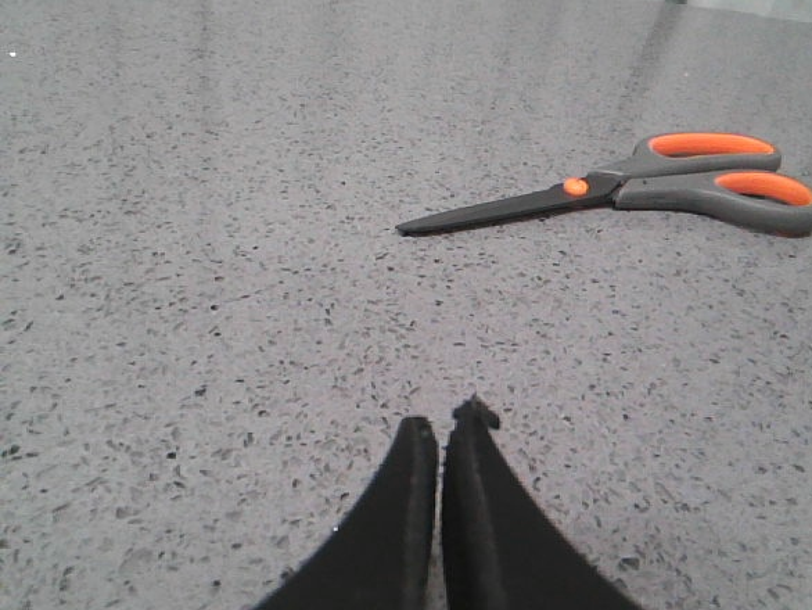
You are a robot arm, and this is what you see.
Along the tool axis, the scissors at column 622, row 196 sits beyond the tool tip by 18.1 centimeters.
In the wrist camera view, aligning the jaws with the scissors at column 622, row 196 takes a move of 7.8 centimeters right and 0.1 centimeters up.
